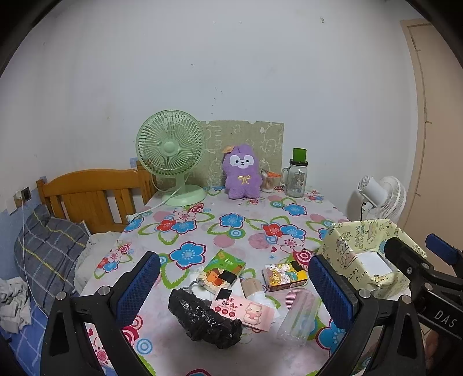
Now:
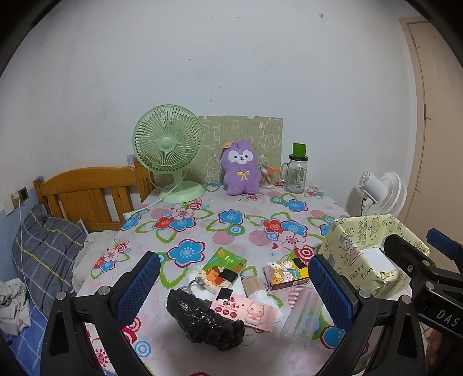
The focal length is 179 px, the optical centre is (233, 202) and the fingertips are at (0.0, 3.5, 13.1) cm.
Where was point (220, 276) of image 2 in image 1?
[219, 278]
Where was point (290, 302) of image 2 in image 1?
[287, 303]
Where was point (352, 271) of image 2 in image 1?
[348, 274]
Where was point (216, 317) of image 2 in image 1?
[216, 316]
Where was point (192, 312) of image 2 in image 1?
[193, 311]
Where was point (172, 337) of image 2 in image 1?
[173, 335]
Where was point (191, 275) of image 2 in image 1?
[192, 276]
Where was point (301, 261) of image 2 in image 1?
[299, 264]
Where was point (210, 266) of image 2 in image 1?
[210, 267]
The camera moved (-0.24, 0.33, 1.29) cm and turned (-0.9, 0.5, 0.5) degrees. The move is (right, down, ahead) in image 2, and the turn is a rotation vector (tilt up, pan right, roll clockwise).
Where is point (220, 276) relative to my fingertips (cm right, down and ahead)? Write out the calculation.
Match in image 1: (219, 278)
Lens distortion: small
With the camera's turn undone = (219, 278) rotated by (0.9, -0.5, -0.5) degrees = (218, 275)
Disparity in x = 218 − 220 = -2 px, too small to triangulate
Depth ≈ 25.6 cm
Right of the camera ≈ -2.1 cm
Down from the camera ≈ 11.4 cm
Offset = (right, down, depth) − fingertips = (-2.1, 11.4, 25.6) − (0.0, 3.5, 13.1) = (-2.1, 7.9, 12.5) cm
Would closing now pinch that exact spot? no
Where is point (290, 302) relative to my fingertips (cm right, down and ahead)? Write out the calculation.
Match in image 1: (287, 303)
Lens distortion: too large to triangulate
Depth ≈ 25.3 cm
Right of the camera ≈ 9.4 cm
Down from the camera ≈ 16.6 cm
Offset = (right, down, depth) − fingertips = (9.4, 16.6, 25.3) − (0.0, 3.5, 13.1) = (9.4, 13.1, 12.2) cm
Would closing now pinch that exact spot? no
